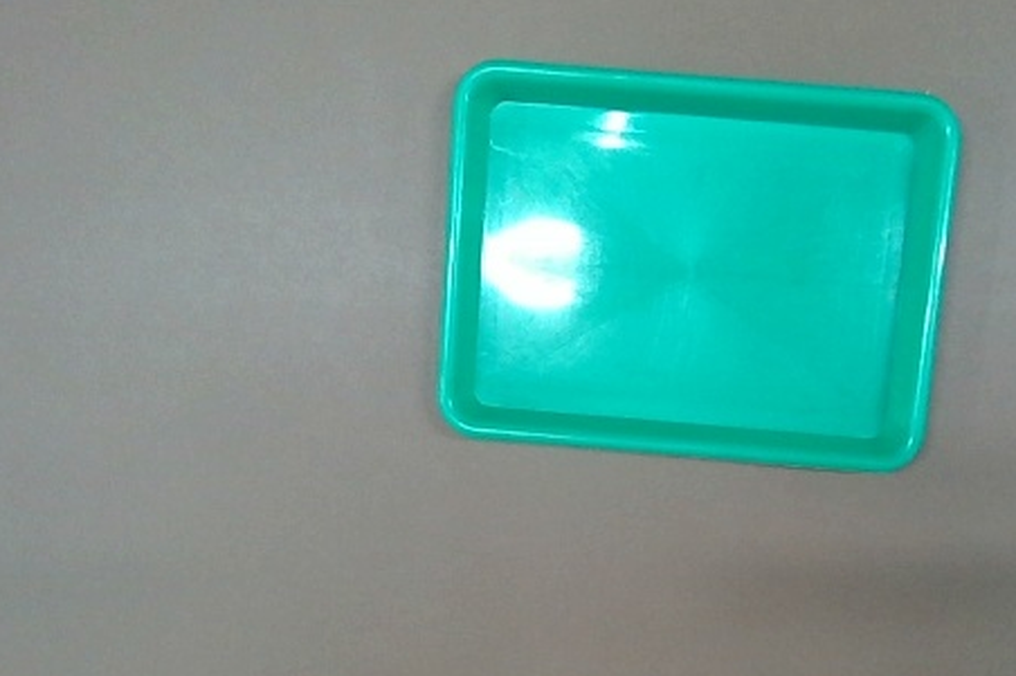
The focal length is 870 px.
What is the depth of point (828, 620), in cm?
64.1
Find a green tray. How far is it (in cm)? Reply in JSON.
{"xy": [697, 263], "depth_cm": 61.0}
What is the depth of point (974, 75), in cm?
59.0
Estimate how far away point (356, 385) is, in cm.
62.6
